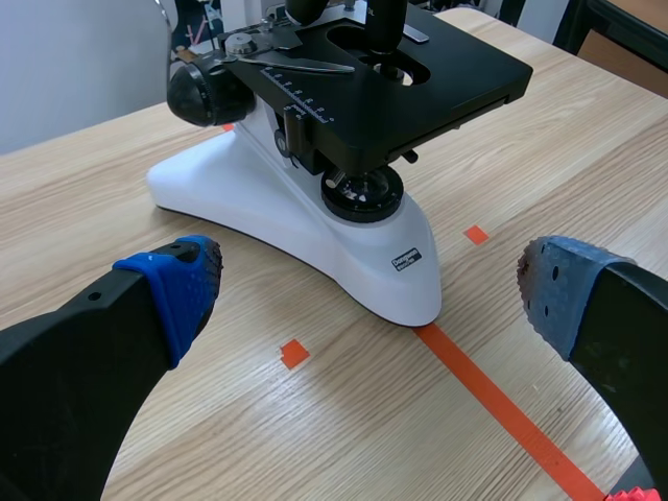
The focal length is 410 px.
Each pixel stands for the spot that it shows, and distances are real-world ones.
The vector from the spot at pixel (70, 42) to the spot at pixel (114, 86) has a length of 178mm.
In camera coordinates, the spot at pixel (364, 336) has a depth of 338mm.
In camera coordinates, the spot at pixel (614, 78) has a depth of 622mm.
